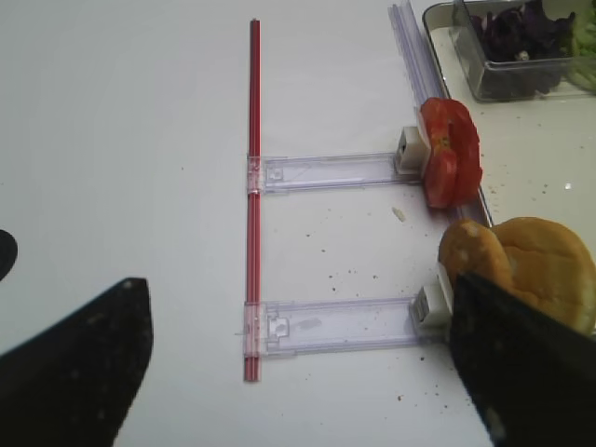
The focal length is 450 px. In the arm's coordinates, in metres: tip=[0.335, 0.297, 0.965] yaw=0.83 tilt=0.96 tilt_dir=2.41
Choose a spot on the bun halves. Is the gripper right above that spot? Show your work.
Bun halves: at (521, 265)
Going straight down, the gripper lands at: (299, 424)
Offset right in the image ~ 0.137 m
Offset up in the image ~ 0.077 m
Image right, in the arm's axes = (cos(yaw), sin(yaw)) = (cos(0.83), sin(0.83)) = (0.675, 0.738)
Image up, in the arm's axes = (-sin(yaw), cos(yaw)) = (-0.738, 0.675)
Move = offset right * image right + offset up * image up = 0.137 * (0.675, 0.738) + 0.077 * (-0.738, 0.675) = (0.036, 0.153) m
Goal = tip + move = (0.335, 0.297) + (0.036, 0.153) = (0.371, 0.450) m
Distance to move = sqrt(0.036**2 + 0.153**2) = 0.157 m
Lined up (within 0.02 m)? 0.157 >= 0.02, so no
